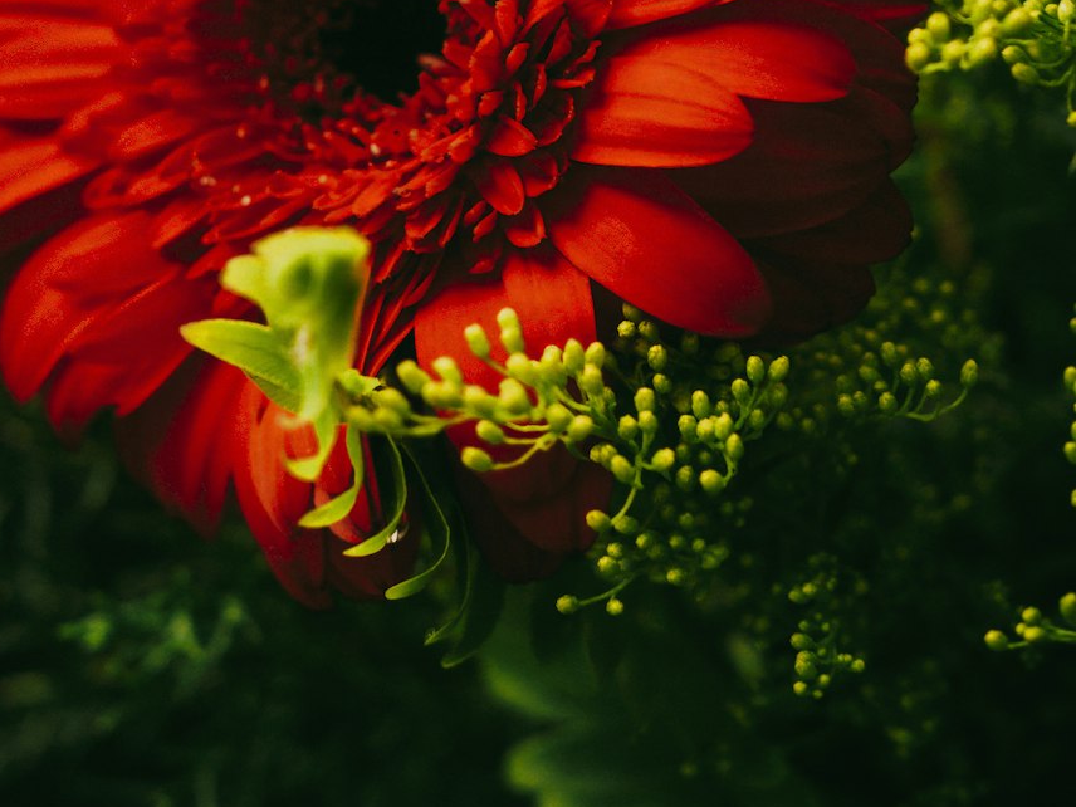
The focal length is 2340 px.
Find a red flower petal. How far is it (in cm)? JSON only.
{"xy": [660, 252], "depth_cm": 21.0}
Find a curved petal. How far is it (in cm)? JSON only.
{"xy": [556, 470], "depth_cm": 21.5}
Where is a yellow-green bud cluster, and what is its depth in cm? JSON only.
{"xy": [675, 455], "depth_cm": 21.0}
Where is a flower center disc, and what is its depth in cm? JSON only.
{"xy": [385, 33], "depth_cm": 27.1}
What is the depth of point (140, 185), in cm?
24.0
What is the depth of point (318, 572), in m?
0.22
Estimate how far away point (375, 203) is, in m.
0.23
